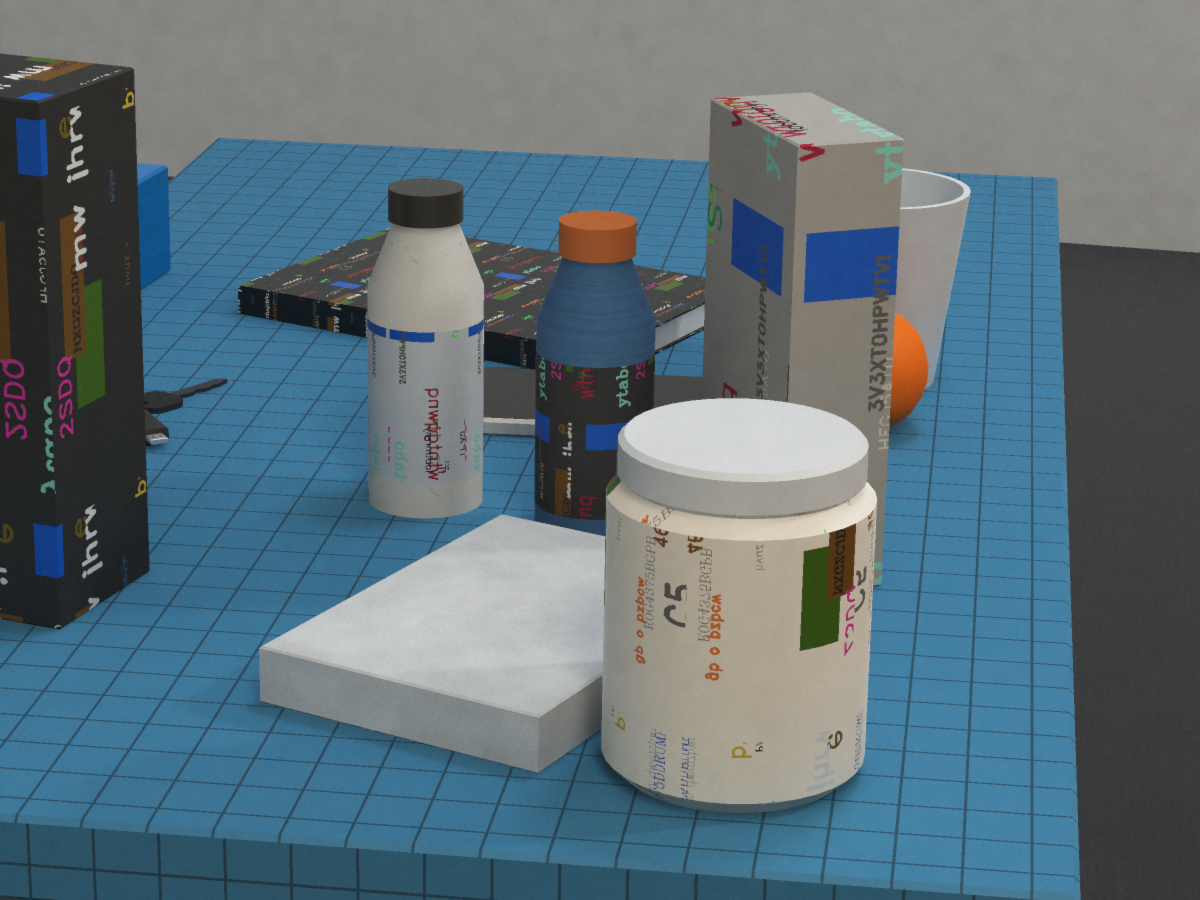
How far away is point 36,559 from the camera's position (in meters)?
1.122

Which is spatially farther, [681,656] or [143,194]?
[143,194]

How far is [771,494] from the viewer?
37.60 inches

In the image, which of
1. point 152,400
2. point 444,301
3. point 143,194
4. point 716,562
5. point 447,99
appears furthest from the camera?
point 447,99

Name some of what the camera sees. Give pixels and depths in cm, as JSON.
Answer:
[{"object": "bottle", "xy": [589, 367], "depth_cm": 118.6}, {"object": "key", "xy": [175, 398], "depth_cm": 138.2}]

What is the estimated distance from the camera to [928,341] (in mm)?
1412

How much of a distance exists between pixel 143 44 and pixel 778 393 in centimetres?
338.5

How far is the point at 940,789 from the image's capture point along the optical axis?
1.011 m

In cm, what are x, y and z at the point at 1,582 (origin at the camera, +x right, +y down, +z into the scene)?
(-21.9, 4.8, 113.1)

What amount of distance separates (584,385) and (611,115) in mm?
3132

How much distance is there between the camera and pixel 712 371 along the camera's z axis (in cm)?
121.3

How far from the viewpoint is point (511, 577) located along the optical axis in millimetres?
1128

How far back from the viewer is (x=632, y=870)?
0.957 meters

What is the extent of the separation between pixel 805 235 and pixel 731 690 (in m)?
0.221

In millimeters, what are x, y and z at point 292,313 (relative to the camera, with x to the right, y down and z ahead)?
(-149, -66, 1504)

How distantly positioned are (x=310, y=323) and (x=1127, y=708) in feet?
4.485

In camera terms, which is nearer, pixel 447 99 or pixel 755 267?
pixel 755 267

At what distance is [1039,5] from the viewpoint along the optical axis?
161.76 inches
